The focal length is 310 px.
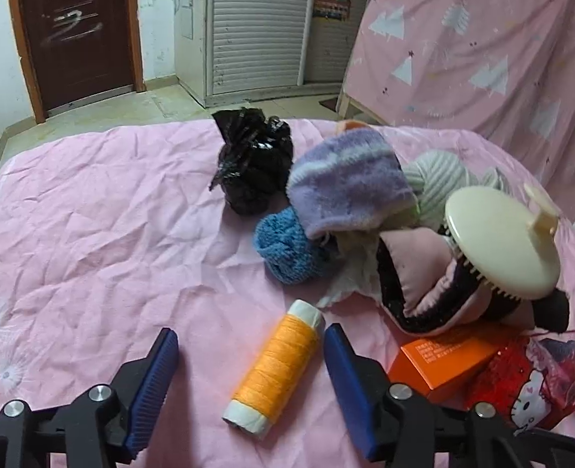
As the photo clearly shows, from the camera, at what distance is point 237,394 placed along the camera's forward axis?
0.320 ft

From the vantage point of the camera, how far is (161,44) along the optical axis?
74.79 inches

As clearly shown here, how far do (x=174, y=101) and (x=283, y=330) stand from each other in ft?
7.28

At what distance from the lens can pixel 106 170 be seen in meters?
0.18

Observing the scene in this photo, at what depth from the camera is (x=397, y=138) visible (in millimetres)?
275

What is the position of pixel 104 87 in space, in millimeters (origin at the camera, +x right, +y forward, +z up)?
(-1366, 1870, 1177)

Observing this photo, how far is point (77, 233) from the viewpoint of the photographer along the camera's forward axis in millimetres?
143

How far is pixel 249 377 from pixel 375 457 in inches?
2.22

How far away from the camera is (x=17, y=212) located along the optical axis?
14.4 centimetres

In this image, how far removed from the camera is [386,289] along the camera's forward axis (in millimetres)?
131

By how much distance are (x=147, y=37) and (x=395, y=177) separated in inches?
96.53

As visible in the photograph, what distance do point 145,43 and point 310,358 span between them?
2501 millimetres

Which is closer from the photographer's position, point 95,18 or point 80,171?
point 80,171

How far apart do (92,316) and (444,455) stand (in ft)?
0.56

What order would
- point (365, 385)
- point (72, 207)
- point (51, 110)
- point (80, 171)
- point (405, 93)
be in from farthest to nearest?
1. point (51, 110)
2. point (405, 93)
3. point (80, 171)
4. point (72, 207)
5. point (365, 385)

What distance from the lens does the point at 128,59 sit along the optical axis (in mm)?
1834

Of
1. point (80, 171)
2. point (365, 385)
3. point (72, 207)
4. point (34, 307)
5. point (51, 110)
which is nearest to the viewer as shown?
point (365, 385)

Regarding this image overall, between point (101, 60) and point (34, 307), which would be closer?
point (34, 307)

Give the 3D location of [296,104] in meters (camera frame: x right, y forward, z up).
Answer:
(0.086, 2.089, 0.933)

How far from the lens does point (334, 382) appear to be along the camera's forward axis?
10.5 centimetres

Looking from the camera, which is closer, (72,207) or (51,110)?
(72,207)

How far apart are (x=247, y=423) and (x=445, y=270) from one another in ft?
0.31

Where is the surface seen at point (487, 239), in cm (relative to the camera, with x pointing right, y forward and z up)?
(8.1, 10.4, -0.1)
